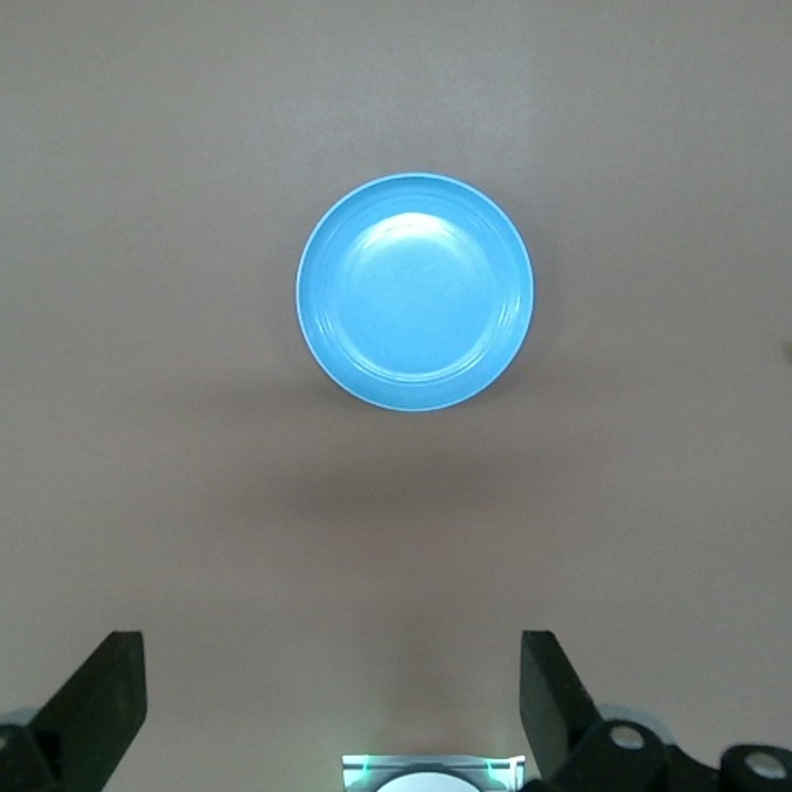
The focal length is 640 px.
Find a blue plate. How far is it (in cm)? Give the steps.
Position in the image: (414, 292)
Opposite edges: (296, 292), (533, 292)
Apparent size = 533 - 296 = 237 px
Physical size ≈ 19.7 cm
Depth = focal length * physical size / apparent size = 640 * 19.7 / 237 = 53.2 cm
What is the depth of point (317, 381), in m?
0.579
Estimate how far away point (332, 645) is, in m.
0.647
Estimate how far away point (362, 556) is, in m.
0.621
